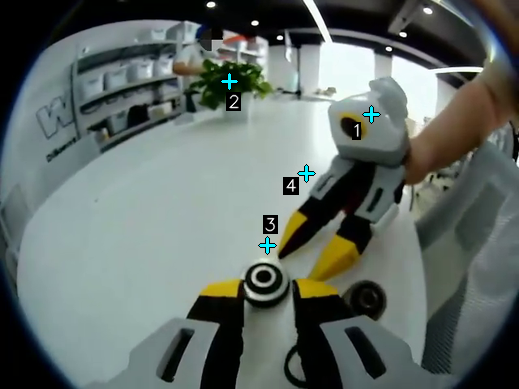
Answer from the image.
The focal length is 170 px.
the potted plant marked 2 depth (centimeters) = 56.5
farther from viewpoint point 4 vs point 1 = point 4
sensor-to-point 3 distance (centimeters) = 18.2
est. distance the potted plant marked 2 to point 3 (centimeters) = 66.6
